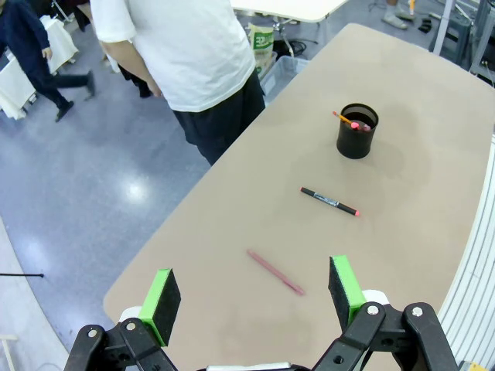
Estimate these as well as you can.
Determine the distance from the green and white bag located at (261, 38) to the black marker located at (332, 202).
155.6 cm
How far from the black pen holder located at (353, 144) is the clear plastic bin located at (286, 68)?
159.5 cm
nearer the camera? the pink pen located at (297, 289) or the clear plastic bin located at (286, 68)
the pink pen
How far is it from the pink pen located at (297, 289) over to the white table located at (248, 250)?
12.7 cm
